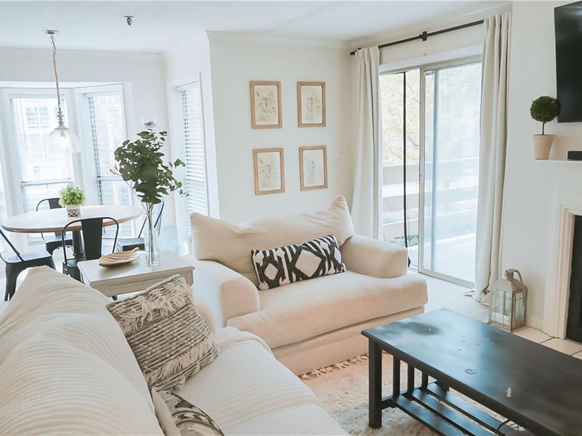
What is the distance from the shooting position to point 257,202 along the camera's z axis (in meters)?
4.99

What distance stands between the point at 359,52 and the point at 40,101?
13.6 feet

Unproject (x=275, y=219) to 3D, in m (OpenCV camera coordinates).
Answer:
(-0.11, 0.01, 3.36)

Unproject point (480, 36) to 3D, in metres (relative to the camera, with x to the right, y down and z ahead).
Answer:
(1.63, -1.57, 3.96)

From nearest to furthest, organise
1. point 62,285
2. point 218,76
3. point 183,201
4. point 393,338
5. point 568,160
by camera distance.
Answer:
point 62,285
point 393,338
point 568,160
point 218,76
point 183,201

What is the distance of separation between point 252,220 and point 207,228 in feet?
1.19

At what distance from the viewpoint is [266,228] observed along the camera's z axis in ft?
10.7

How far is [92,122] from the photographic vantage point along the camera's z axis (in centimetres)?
610

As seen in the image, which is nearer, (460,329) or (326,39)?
(460,329)

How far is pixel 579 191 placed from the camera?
305cm

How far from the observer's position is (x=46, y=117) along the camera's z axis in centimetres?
600

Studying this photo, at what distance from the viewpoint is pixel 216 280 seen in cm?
268

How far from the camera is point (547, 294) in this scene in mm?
3300

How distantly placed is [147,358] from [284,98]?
381cm

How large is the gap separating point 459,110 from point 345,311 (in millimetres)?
2522

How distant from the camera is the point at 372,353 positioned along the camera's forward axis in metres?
2.21

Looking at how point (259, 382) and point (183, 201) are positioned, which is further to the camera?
point (183, 201)

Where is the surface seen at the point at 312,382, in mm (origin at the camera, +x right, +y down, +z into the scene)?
(123, 969, 2681)

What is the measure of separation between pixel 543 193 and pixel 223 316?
2.41m

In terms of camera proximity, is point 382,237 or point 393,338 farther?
point 382,237

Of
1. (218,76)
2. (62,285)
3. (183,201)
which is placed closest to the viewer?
(62,285)

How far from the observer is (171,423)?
1.21 m

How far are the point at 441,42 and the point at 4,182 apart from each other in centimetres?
537
